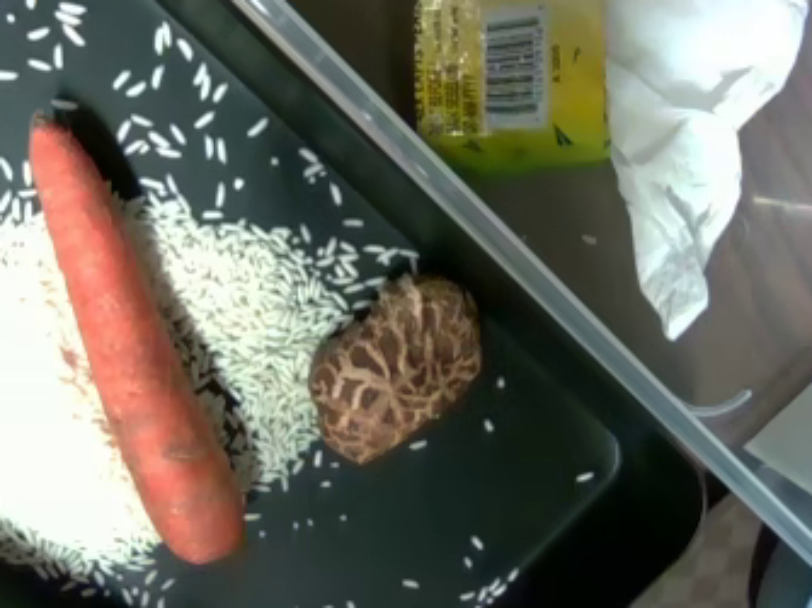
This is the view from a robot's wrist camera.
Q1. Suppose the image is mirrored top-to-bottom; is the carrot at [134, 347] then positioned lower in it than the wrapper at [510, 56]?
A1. no

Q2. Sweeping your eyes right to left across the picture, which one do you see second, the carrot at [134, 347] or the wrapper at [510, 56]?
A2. the carrot

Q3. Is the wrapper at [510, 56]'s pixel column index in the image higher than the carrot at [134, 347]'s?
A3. yes

